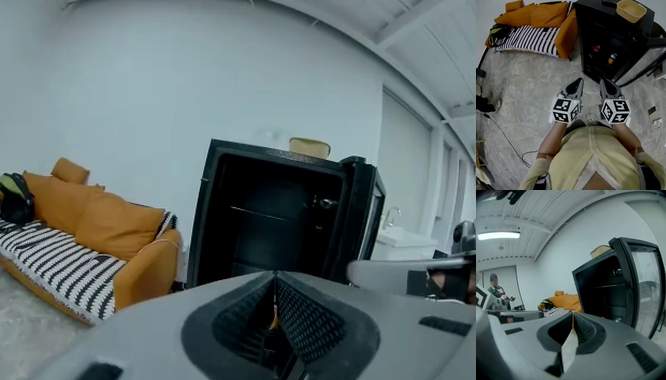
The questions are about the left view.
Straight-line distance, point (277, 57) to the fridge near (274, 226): 131.3 centimetres.
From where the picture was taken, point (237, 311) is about 6.5 centimetres away.
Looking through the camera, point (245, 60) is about 106.4 centimetres away.
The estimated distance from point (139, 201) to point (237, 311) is 122.1 centimetres.
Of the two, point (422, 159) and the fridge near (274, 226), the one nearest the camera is the fridge near (274, 226).
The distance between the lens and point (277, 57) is 107.6 centimetres.
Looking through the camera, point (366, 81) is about 113.8 centimetres away.
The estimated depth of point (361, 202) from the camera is 25.9 centimetres.
